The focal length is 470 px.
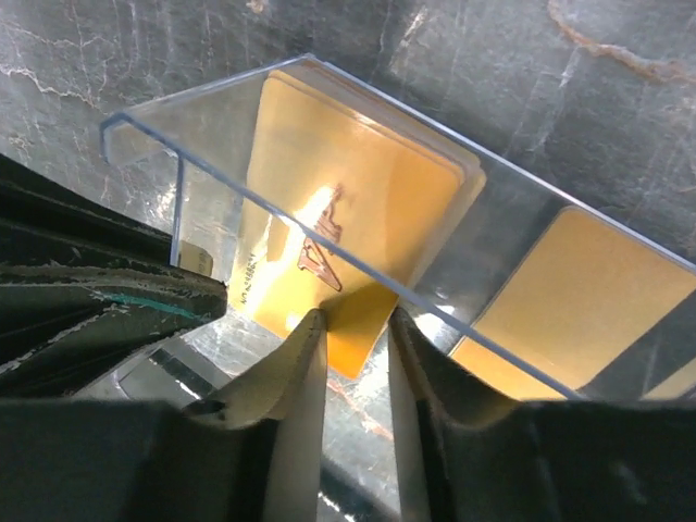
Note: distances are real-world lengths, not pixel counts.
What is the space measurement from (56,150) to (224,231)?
0.288ft

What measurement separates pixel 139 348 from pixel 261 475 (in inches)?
3.63

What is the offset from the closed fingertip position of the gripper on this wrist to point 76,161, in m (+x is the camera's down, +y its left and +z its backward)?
(-0.059, 0.115, -0.047)

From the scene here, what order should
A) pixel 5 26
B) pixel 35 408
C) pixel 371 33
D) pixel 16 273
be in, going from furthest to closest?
pixel 5 26
pixel 371 33
pixel 16 273
pixel 35 408

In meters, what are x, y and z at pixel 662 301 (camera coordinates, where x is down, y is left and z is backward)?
(0.010, -0.078, -0.114)

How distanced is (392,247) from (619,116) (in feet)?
0.198

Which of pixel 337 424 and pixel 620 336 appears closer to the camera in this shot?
pixel 620 336

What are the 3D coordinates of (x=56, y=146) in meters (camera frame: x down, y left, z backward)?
(-0.048, 0.121, -0.197)

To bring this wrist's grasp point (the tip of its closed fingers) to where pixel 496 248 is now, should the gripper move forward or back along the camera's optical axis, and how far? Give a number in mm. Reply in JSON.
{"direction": "back", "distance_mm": 21}

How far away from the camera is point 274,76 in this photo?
114 millimetres

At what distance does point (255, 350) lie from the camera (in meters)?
0.212

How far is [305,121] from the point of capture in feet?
0.381

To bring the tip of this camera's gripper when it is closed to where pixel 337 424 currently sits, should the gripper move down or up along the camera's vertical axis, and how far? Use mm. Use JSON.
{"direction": "down", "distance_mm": 57}

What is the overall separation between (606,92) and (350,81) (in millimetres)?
59

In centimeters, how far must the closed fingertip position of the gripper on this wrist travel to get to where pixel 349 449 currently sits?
10.0

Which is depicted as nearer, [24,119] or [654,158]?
[654,158]

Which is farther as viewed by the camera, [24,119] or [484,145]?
[24,119]

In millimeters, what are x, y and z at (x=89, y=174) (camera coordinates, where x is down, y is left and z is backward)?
(-36, 107, -197)

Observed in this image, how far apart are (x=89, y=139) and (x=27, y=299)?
0.106 meters

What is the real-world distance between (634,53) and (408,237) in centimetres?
6.3

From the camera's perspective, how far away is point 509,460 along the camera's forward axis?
0.042 metres

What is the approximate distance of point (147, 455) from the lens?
3.4 centimetres

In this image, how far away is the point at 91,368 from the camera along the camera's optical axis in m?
0.125

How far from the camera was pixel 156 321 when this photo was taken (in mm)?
131

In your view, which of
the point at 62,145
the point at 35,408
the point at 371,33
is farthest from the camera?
the point at 62,145

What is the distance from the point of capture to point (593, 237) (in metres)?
0.113

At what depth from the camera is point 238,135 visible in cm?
12.3
